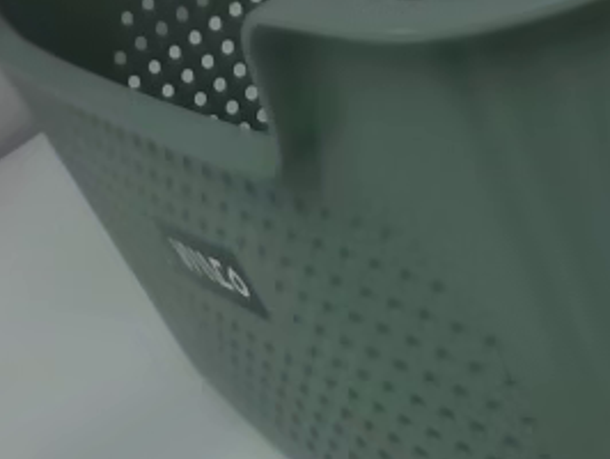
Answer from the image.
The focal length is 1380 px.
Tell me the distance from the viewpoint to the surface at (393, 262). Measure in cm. 27cm
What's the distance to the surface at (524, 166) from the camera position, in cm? 22cm
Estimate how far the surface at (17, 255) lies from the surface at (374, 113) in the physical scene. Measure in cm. 48cm
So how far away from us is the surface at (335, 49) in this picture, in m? 0.22m
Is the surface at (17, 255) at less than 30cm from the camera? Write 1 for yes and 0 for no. 0
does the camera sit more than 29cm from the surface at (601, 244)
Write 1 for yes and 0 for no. 0
